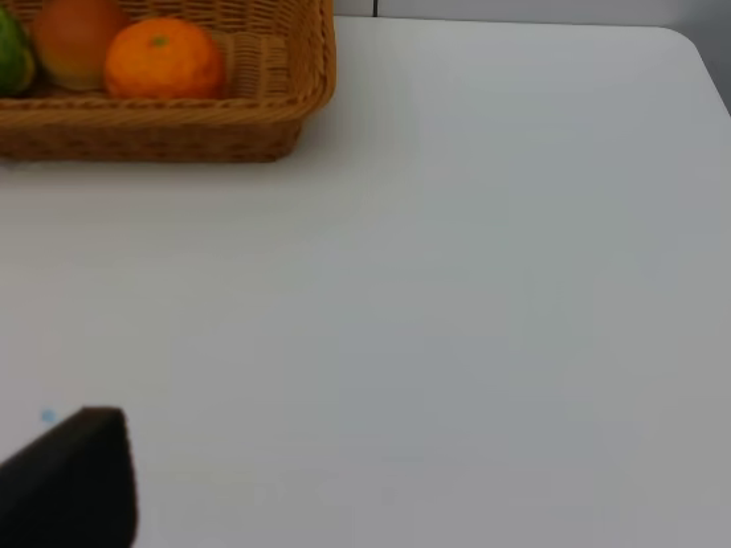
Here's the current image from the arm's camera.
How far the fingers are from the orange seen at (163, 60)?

about 438 mm

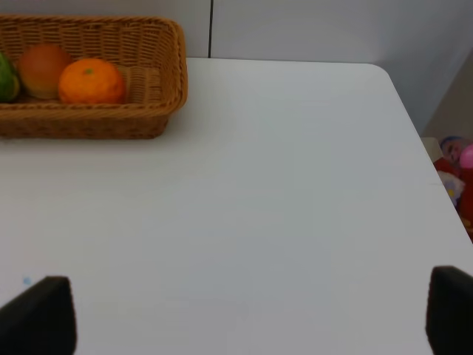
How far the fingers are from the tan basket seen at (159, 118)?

about 398 mm

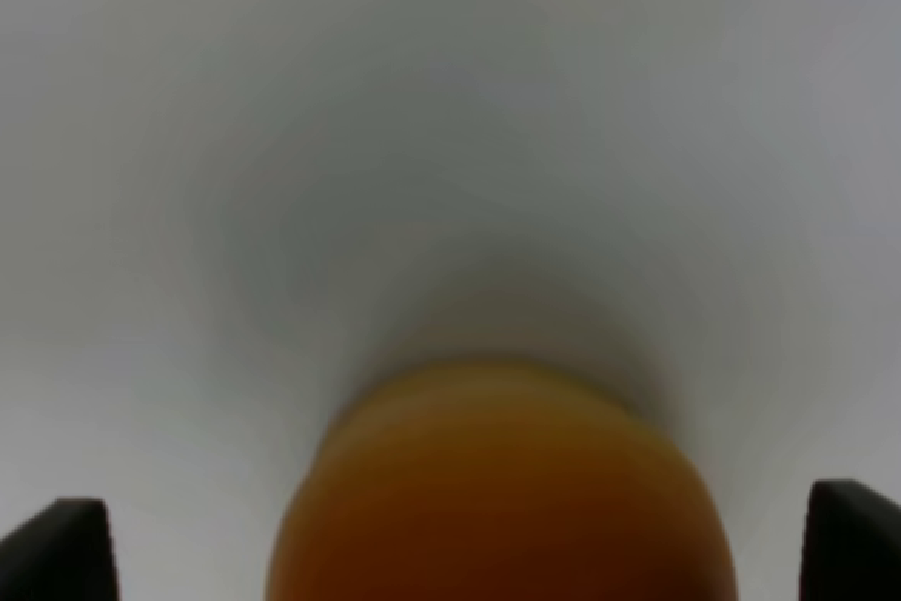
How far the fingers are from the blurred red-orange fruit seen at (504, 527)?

about 7 mm

